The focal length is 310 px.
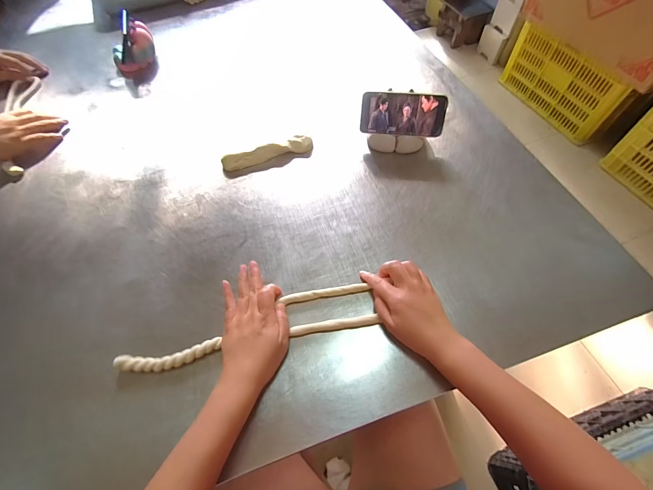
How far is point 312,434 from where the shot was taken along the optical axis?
37.1 cm

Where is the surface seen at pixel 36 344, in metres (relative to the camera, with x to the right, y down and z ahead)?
(-0.406, 0.139, 0.430)

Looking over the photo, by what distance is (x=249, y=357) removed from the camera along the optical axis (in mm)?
366

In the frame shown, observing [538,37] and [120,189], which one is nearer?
[120,189]

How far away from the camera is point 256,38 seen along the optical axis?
2.910 ft

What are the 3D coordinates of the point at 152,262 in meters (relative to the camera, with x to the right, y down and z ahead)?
(-0.270, 0.027, 0.478)

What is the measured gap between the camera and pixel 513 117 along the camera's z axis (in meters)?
1.76

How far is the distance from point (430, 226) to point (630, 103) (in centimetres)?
143.9

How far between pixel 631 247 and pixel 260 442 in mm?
1882

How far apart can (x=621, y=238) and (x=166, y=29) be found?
2057 millimetres

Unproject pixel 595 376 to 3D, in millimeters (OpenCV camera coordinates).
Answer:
(856, 420, 978)

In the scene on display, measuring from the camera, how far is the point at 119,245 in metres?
0.49

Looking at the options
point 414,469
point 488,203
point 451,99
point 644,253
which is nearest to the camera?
point 414,469

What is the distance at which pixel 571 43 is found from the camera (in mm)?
1348

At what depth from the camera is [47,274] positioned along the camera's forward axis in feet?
1.50

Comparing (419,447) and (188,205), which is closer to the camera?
(419,447)

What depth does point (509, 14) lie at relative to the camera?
5.604ft

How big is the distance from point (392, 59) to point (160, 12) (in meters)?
0.73

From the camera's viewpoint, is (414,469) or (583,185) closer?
(414,469)

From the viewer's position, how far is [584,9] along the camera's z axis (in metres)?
1.26

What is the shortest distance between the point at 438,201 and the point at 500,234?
11.1 cm

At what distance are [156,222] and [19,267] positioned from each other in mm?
195

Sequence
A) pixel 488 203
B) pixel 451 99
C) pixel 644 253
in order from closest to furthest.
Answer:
pixel 488 203, pixel 451 99, pixel 644 253
